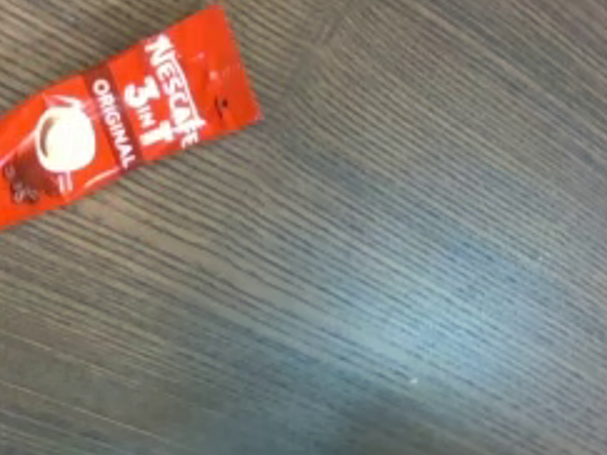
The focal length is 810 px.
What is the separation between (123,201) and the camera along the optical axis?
22.6 centimetres

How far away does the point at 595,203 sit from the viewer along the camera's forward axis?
0.980ft

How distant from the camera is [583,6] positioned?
272mm

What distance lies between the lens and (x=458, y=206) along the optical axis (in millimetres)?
275

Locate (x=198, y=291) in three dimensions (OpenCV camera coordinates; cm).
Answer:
(-3.2, 1.9, 24.4)

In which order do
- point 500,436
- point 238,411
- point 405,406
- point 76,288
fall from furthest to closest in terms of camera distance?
point 500,436 → point 405,406 → point 238,411 → point 76,288

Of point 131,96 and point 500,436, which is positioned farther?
point 500,436

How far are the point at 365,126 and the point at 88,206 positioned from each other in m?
0.086

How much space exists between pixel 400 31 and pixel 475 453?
6.27 inches

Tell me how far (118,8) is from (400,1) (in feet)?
0.270

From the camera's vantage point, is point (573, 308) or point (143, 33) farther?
point (573, 308)

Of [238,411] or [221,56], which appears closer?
[221,56]

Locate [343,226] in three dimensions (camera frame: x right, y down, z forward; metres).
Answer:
(0.011, 0.000, 0.259)

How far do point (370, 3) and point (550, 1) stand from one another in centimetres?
6.1

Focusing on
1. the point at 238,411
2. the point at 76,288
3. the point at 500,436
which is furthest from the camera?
the point at 500,436

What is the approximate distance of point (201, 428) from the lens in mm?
258

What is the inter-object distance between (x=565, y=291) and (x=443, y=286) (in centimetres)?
5.2

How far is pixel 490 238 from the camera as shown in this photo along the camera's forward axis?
28.4 centimetres

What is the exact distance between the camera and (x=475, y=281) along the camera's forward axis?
287mm

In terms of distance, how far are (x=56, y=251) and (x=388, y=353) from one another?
12.0 centimetres

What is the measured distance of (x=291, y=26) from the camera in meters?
0.233

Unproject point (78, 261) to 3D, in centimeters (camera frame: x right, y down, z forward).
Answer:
(-6.4, 0.9, 22.5)

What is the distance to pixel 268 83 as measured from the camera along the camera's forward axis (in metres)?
0.235
